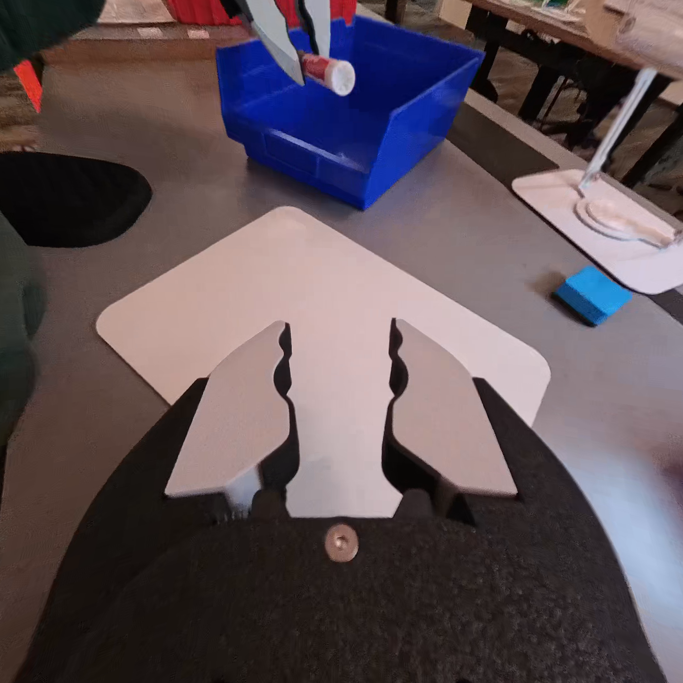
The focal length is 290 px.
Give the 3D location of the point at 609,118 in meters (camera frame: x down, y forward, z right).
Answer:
(-2.002, 2.574, 2.405)

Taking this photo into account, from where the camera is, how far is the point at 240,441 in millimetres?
72

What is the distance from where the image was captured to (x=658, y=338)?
0.280 m

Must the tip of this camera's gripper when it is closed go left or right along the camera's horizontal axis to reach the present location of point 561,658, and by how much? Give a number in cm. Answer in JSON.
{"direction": "right", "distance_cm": 2.9}

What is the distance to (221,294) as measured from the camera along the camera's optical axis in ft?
0.843

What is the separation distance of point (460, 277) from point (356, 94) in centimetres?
42.0

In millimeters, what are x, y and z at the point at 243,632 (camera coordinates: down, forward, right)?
(41, 40, -14)

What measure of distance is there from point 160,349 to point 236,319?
61 mm

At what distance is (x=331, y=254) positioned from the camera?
0.980 ft

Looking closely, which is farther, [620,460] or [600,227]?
[600,227]

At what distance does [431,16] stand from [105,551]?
6.552m

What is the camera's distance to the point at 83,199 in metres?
0.283

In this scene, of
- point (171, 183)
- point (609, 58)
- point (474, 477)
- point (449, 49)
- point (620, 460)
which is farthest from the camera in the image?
point (609, 58)

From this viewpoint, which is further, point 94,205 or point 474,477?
point 94,205

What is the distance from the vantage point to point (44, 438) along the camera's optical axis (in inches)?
7.20

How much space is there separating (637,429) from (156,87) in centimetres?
76.7

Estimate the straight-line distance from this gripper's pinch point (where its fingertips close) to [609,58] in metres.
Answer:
1.850

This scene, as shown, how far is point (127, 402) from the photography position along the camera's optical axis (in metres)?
0.200

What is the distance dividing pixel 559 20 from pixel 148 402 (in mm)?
2219

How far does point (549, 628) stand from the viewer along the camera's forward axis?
4.1 centimetres

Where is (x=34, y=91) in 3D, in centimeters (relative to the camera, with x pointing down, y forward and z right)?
(-91.9, 105.2, -112.7)

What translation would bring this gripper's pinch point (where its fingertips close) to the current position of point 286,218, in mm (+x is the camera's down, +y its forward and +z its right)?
(-130, 178, -61)

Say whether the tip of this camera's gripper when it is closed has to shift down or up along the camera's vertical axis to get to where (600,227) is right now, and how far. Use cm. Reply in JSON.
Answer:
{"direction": "up", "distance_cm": 13.4}

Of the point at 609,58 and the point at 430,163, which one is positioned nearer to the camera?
the point at 430,163

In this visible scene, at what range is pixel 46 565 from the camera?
15.1 centimetres

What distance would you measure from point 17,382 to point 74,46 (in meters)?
0.641

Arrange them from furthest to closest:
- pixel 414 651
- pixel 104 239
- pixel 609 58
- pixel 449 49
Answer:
pixel 609 58 → pixel 449 49 → pixel 104 239 → pixel 414 651
